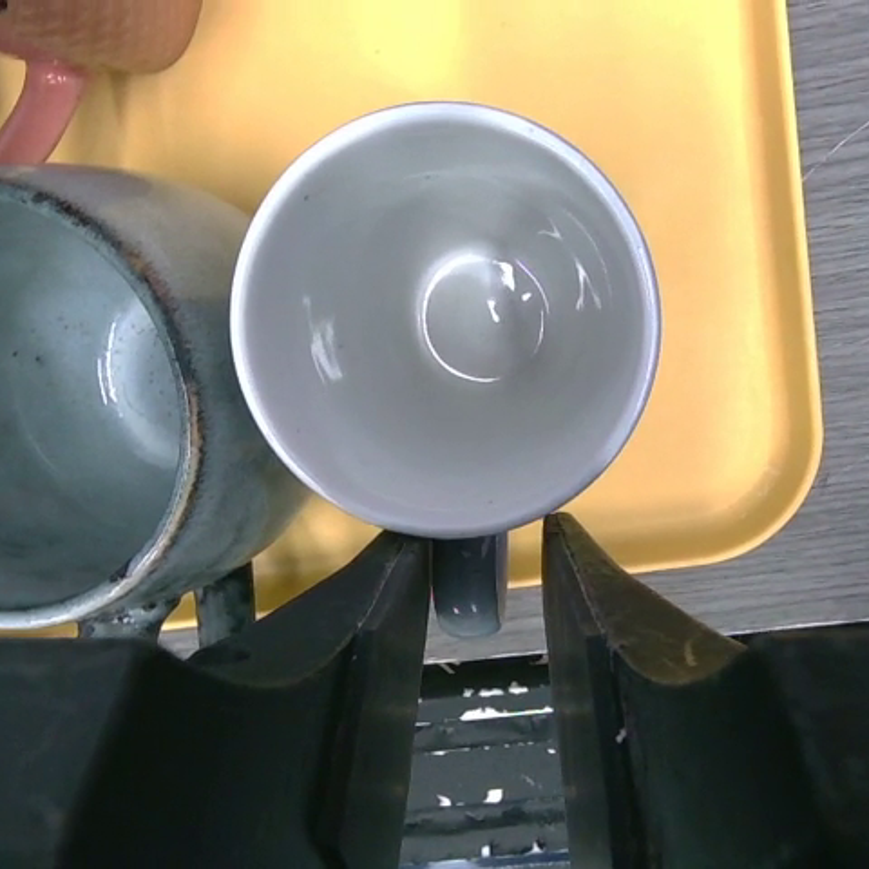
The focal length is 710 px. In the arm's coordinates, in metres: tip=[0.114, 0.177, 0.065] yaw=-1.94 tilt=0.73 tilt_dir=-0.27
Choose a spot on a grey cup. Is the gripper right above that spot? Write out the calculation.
Grey cup: pixel (105, 478)
Going straight down, the gripper lands at: (486, 527)
Gap right in the image ≈ -0.105 m
Gap up in the image ≈ 0.003 m
Image right, in the arm's axes = (cos(yaw), sin(yaw)) = (cos(-1.94), sin(-1.94)) = (-0.361, -0.933)
Image up, in the arm's axes = (-sin(yaw), cos(yaw)) = (0.933, -0.361)
Move = gap right × image right + gap up × image up = -0.105 × (-0.361, -0.933) + 0.003 × (0.933, -0.361) = (0.041, 0.097) m
Goal = tip + move = (0.114, 0.177) + (0.041, 0.097) = (0.155, 0.274) m
Length of the move = √(0.041² + 0.097²) = 0.105 m
Lined up (within 0.02 m)? 0.105 ≥ 0.02, so no
